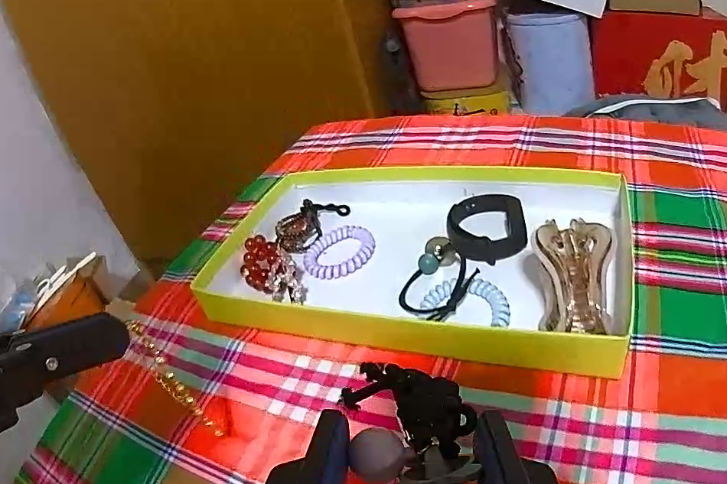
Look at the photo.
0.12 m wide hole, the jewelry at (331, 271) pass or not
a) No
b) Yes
b)
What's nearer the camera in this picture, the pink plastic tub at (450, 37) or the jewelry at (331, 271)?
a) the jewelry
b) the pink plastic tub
a)
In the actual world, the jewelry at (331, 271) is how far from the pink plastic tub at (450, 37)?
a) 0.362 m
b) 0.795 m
b)
